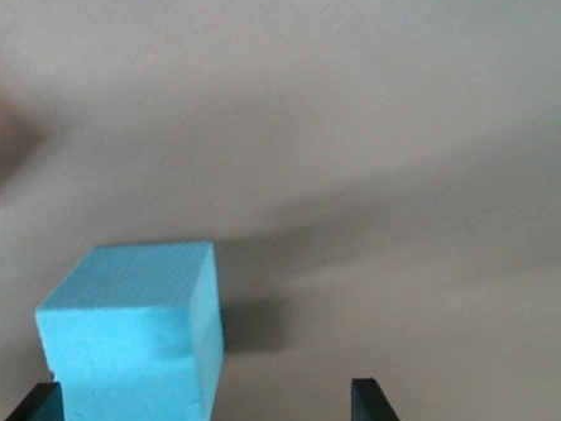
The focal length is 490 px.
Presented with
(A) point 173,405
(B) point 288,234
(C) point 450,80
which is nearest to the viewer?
(A) point 173,405

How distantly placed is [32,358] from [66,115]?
0.438 feet

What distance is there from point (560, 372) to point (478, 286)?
2.57 inches

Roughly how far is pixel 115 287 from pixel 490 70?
0.554 ft

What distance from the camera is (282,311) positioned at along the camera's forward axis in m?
0.237

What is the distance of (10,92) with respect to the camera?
0.201 meters

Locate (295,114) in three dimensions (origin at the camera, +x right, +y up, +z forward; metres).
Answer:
(0.006, 0.040, 0.204)

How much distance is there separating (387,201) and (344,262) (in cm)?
3.4

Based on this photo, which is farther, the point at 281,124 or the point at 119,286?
the point at 281,124

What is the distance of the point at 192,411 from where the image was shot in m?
0.176

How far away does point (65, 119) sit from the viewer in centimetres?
20.5

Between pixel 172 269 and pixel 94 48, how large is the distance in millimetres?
96

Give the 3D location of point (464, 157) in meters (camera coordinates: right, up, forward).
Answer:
(0.076, 0.022, 0.211)

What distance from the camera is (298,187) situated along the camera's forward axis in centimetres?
21.5

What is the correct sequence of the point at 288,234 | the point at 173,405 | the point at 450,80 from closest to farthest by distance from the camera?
the point at 173,405, the point at 450,80, the point at 288,234

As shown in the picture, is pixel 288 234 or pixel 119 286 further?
pixel 288 234

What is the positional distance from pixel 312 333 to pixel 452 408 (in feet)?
0.278

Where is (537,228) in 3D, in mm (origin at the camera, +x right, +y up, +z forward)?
(112, -8, 222)

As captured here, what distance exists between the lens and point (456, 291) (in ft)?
0.764

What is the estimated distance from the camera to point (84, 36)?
0.633ft

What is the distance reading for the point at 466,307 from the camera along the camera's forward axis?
23.6cm

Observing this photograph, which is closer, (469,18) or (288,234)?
(469,18)

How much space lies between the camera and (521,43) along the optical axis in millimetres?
195
